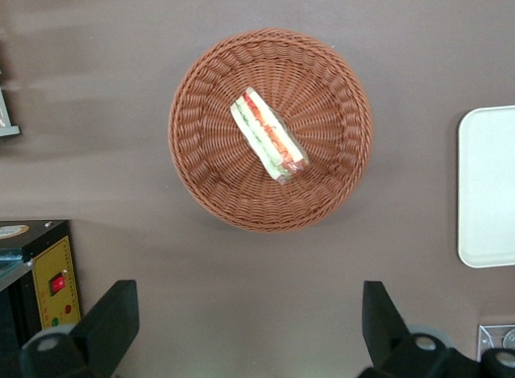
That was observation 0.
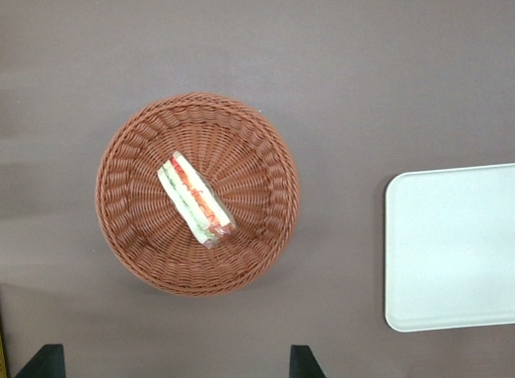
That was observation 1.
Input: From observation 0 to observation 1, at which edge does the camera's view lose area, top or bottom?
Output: Bottom
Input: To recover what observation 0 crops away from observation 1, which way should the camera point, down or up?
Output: Up
